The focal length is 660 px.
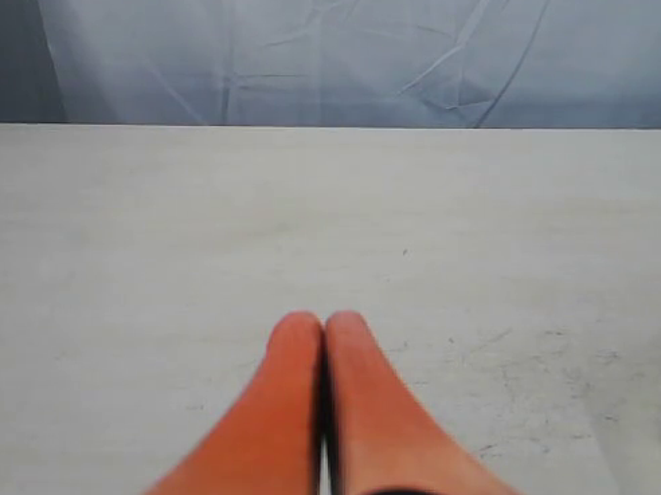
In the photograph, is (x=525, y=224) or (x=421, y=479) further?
(x=525, y=224)

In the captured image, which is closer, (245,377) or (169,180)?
(245,377)

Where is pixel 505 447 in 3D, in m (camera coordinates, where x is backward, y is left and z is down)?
(-0.351, -0.089, 0.101)

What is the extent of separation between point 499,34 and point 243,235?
0.38 m

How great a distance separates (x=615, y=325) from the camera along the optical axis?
1.419 feet

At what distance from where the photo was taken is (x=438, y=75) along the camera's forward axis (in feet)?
2.37

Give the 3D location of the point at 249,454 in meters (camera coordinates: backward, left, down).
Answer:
(-0.076, 0.009, 0.023)

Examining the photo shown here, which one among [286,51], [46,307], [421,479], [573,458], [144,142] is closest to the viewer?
[421,479]

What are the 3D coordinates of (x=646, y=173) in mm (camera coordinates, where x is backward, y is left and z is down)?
(-610, -288, -68)

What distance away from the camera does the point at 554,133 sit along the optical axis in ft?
2.24

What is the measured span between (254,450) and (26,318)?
39.8 centimetres

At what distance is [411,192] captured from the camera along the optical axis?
57.4 centimetres

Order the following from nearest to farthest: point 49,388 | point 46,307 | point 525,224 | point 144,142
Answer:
point 49,388
point 46,307
point 525,224
point 144,142

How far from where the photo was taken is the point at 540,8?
2.234ft

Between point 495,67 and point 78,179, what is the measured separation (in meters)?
0.45

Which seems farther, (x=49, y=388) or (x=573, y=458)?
(x=49, y=388)

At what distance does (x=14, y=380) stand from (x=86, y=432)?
0.210ft

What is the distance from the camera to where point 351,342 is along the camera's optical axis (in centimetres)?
10.4

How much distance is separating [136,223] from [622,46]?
21.16 inches

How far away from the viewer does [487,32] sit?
0.70 meters

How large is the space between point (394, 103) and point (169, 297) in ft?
1.31

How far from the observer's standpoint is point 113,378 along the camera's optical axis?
1.262 ft

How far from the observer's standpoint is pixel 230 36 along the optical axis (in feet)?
2.30
